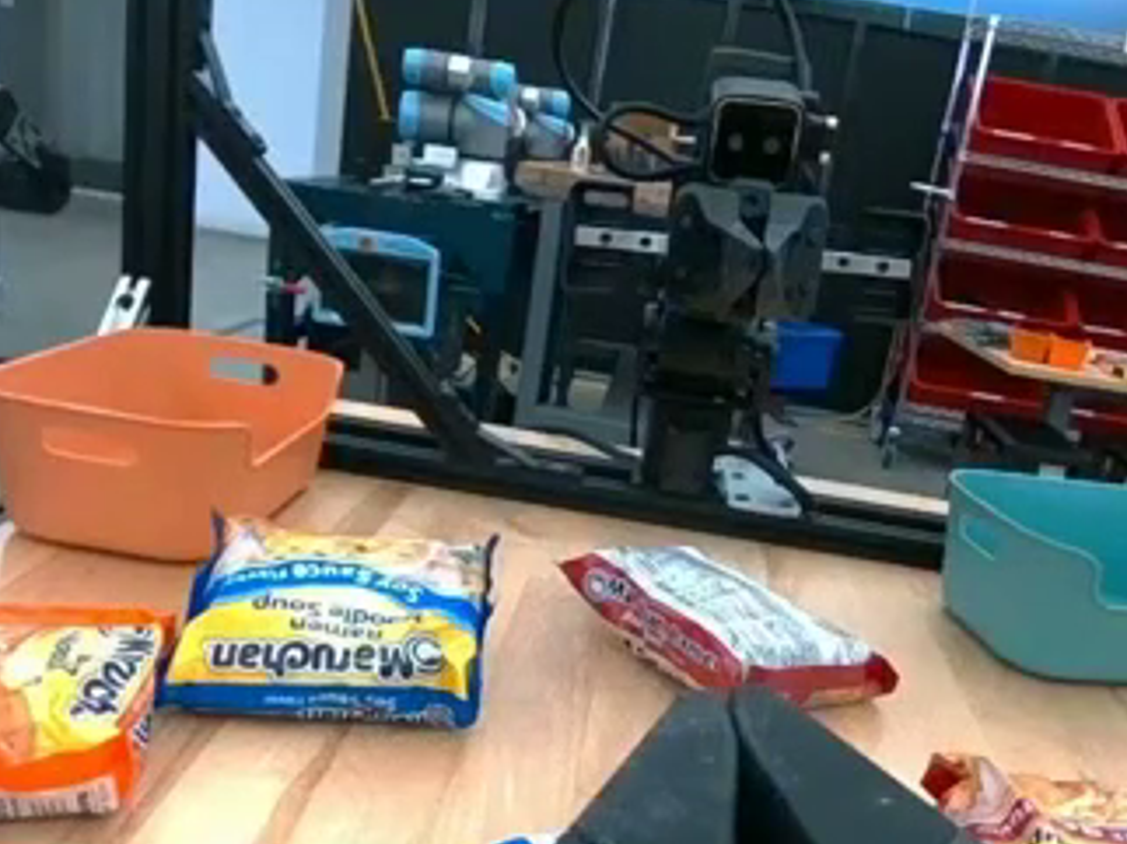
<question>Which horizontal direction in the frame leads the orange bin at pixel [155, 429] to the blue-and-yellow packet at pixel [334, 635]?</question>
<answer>right</answer>
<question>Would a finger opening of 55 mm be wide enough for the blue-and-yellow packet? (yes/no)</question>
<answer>no</answer>
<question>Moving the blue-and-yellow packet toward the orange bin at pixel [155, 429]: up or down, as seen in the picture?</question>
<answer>up</answer>
